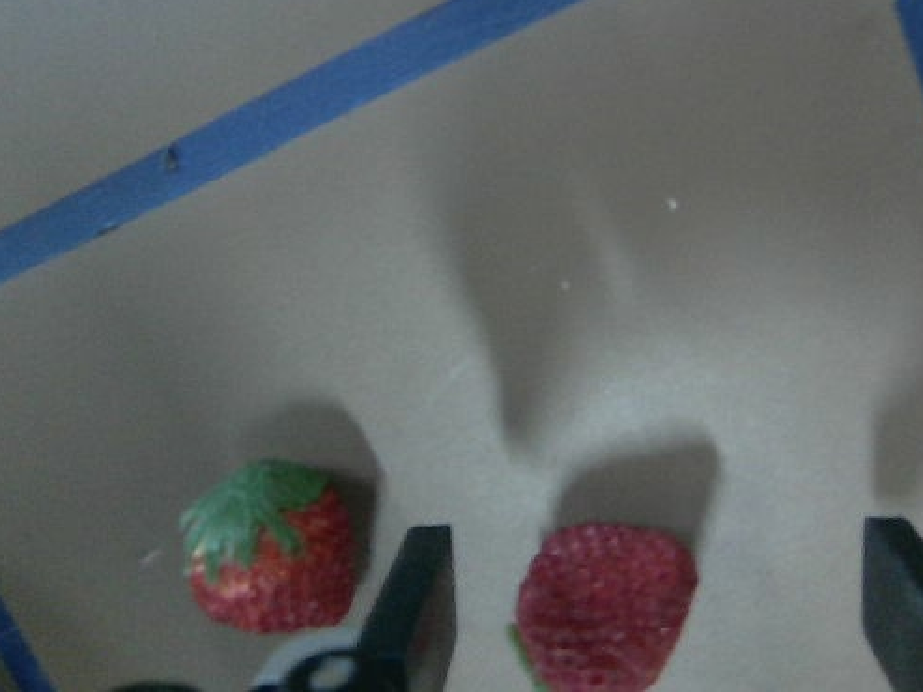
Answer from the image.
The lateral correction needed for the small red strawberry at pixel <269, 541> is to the left.
